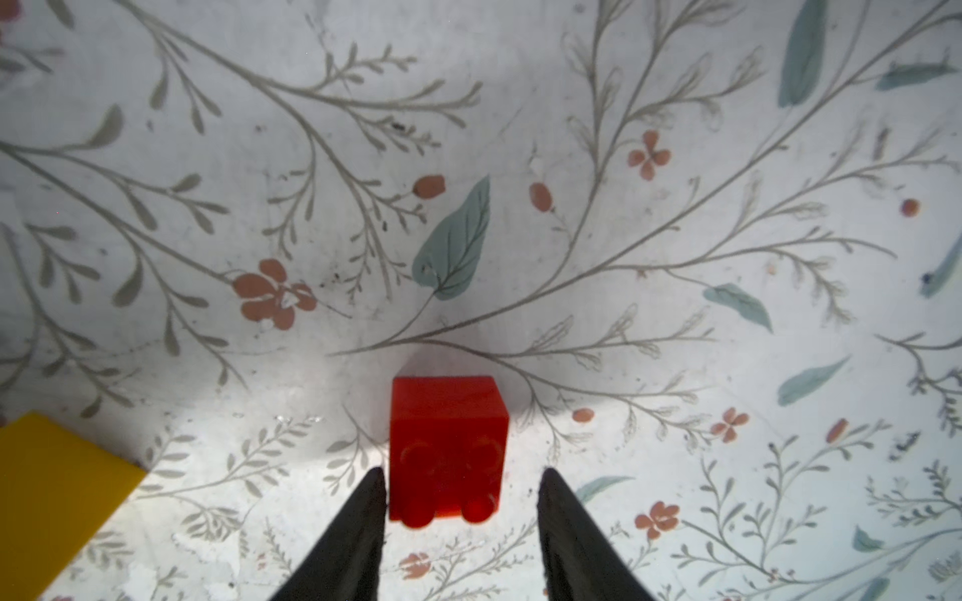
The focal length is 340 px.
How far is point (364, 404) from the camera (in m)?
0.10
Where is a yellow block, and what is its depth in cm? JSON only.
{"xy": [91, 487], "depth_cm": 8.8}
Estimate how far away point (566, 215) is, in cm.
9.7
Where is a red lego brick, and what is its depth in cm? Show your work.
Pixel: (449, 414)
Edges: (390, 451), (504, 453)
Size in pixels = √((504 - 390)² + (453 - 451)²) = 114 px
Actual size ≈ 2.9 cm
Depth = focal length · actual size / size in pixels = 340 · 2.9 / 114 = 8.6 cm
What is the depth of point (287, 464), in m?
0.10
